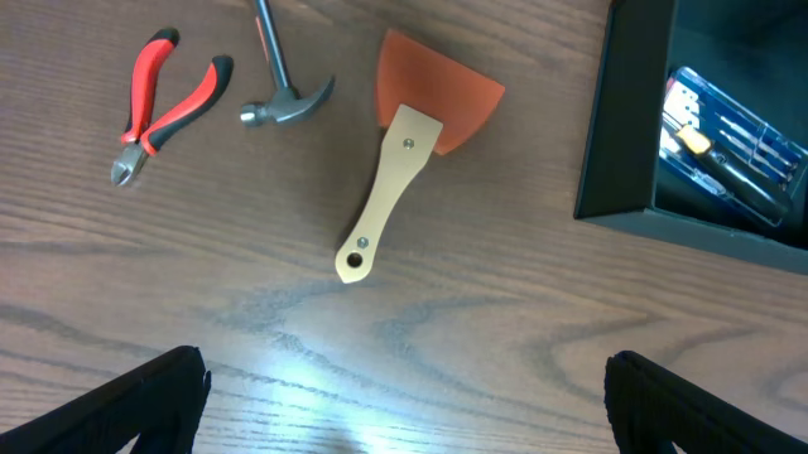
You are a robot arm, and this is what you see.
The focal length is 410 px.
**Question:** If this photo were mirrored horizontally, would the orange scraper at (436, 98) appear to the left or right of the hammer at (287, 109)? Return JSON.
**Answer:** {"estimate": "left"}

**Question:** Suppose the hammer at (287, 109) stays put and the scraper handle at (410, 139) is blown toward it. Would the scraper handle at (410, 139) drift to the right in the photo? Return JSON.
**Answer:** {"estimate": "no"}

